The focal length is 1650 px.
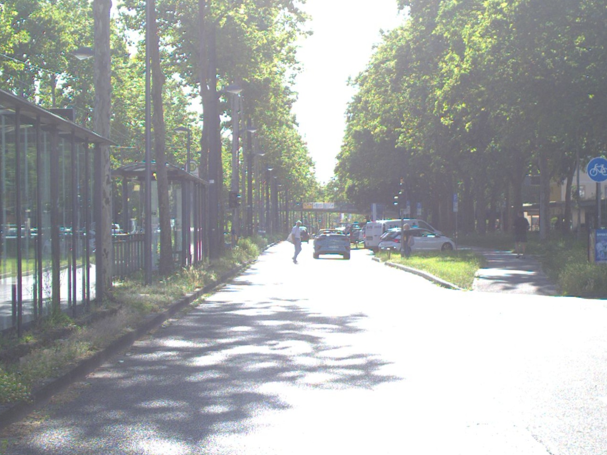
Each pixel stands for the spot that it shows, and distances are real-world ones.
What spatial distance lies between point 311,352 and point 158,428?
715 centimetres

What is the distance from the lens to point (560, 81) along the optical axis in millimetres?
58078

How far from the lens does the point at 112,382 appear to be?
15824 mm

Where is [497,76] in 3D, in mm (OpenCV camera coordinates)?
(6536, -5059, 55441)

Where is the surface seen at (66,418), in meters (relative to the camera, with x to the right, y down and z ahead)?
(-1.84, 1.48, 12.82)

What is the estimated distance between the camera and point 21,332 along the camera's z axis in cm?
1792

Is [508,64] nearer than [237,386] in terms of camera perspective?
No

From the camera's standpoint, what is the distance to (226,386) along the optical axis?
1549 cm

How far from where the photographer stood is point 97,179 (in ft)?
72.2

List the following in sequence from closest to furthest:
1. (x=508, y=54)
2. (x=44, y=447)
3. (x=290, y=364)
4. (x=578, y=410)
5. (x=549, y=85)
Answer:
(x=44, y=447)
(x=578, y=410)
(x=290, y=364)
(x=508, y=54)
(x=549, y=85)

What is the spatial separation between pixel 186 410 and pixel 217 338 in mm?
8218

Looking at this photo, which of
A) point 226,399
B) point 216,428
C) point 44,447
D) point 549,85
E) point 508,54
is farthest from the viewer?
point 549,85

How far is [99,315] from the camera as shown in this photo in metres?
21.3

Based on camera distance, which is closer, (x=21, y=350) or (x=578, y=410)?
(x=578, y=410)

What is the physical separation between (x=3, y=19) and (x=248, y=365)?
5954 centimetres

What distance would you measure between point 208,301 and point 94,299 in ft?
32.1

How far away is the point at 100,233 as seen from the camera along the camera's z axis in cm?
2213

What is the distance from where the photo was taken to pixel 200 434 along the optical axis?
39.1ft

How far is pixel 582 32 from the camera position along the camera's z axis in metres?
52.6

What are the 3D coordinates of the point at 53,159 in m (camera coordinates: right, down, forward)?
(-2.75, -0.74, 18.08)

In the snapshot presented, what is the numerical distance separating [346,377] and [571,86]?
43.6 m

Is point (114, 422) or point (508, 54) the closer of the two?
point (114, 422)

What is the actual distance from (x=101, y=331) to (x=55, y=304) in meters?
1.01
